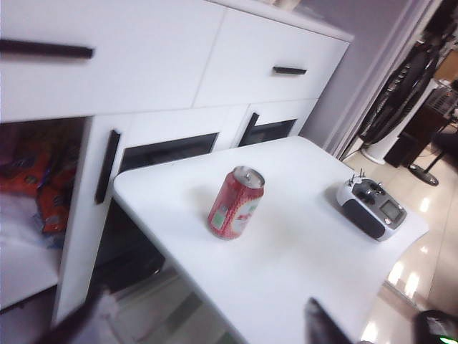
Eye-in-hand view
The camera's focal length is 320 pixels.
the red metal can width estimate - 2.4 inches
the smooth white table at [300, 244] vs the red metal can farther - the smooth white table
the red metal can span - 4.9 inches
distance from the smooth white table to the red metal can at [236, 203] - 7.2 inches
